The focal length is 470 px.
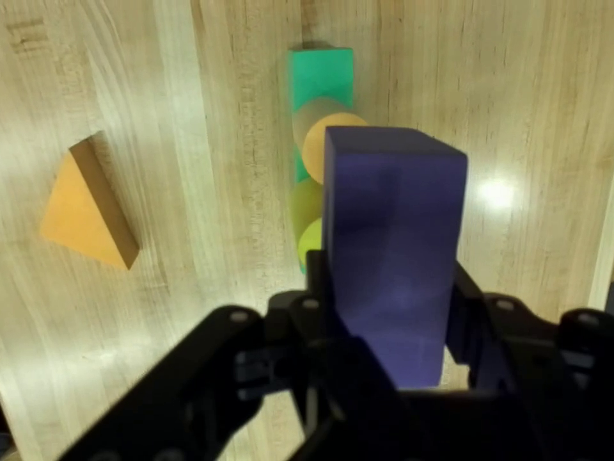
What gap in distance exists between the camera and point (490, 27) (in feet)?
1.198

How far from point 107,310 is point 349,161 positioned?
362 millimetres

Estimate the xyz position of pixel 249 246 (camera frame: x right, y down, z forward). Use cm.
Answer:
(-5.1, 1.4, 41.5)

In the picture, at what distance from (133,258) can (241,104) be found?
155mm

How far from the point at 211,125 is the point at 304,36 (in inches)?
3.91

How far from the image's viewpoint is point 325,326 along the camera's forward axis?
11.5cm

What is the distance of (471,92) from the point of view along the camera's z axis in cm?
38.2

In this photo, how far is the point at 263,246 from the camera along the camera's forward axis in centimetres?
41.6

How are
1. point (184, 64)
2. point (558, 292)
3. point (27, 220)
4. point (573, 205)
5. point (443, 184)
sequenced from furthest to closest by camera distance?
1. point (558, 292)
2. point (573, 205)
3. point (27, 220)
4. point (184, 64)
5. point (443, 184)

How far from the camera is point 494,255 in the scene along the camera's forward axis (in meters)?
0.443

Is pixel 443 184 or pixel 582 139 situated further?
pixel 582 139

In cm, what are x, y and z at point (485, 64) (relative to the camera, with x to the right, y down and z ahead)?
(14.1, -13.2, 37.5)

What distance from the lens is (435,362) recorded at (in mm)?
151

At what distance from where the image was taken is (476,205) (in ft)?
1.381

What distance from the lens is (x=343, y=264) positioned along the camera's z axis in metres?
0.143

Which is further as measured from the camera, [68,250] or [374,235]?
[68,250]

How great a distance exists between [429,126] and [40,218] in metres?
0.333

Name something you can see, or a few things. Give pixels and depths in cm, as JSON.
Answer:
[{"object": "purple block", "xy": [396, 255], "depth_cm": 14.2}, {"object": "orange wedge", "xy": [83, 215], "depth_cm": 35.1}]
